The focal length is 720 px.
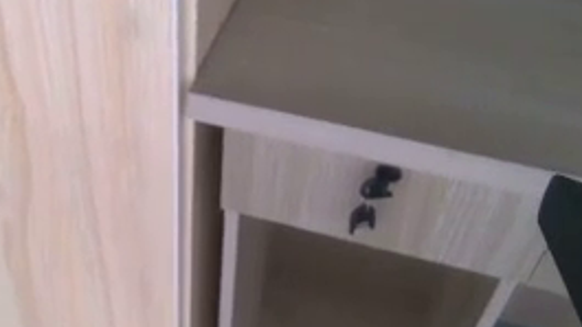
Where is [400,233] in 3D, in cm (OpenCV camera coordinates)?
(9.2, 6.3, 63.2)

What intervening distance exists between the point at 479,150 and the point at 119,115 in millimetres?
284

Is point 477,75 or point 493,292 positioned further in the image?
point 493,292

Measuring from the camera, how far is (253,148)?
59.8 centimetres

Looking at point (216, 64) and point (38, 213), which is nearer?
point (216, 64)

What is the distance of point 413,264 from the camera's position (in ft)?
3.73

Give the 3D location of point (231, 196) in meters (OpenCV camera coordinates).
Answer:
(-0.055, 0.031, 0.644)

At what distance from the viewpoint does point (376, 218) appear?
0.62 meters

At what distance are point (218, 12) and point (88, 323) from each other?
0.41 metres

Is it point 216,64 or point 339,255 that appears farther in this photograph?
point 339,255

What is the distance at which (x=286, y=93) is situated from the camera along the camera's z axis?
58.0 centimetres

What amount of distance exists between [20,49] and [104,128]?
0.306ft

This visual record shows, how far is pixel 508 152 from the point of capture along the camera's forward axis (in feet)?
1.83

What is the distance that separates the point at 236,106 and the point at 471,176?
18.5 centimetres

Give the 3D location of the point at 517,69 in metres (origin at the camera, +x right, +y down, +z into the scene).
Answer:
(0.184, -0.075, 0.633)

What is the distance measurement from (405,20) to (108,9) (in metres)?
0.27

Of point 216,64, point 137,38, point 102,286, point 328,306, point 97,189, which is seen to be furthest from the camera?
point 328,306

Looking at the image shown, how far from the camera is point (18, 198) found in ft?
2.24

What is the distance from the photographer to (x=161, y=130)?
593 mm

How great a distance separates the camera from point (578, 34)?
2.221 ft

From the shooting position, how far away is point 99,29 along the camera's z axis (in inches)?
21.27

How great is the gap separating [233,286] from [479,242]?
0.872 feet

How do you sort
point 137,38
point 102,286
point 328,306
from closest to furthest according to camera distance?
point 137,38, point 102,286, point 328,306
